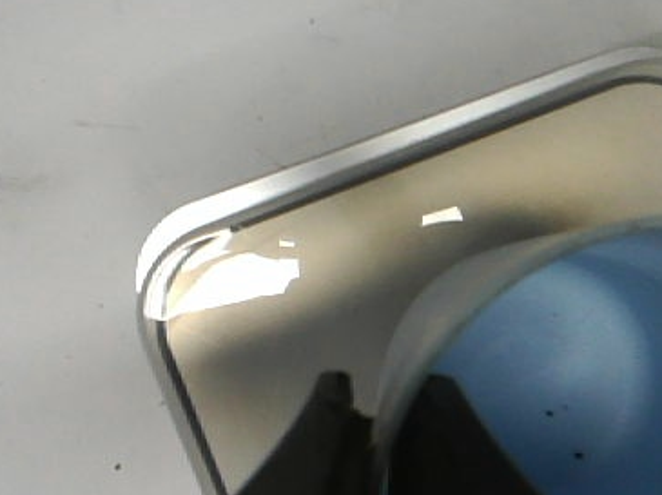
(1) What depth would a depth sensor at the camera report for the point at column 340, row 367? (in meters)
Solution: 0.196 m
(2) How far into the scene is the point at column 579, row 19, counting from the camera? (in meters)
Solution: 0.232 m
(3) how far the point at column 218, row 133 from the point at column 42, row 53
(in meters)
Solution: 0.049 m
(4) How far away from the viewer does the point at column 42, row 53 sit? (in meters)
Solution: 0.234 m
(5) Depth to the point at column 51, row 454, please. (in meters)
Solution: 0.237 m
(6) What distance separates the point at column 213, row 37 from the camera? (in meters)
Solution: 0.233 m
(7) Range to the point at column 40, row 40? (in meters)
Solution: 0.234 m
